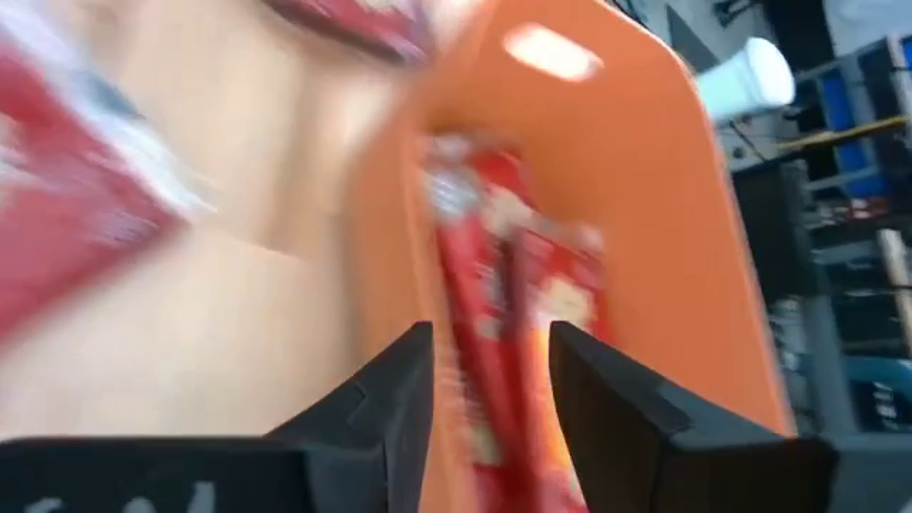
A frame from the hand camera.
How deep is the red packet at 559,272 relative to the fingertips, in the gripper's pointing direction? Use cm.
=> 12.5
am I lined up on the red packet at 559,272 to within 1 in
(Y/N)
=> N.
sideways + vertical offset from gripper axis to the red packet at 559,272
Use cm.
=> right 4.3, down 3.5
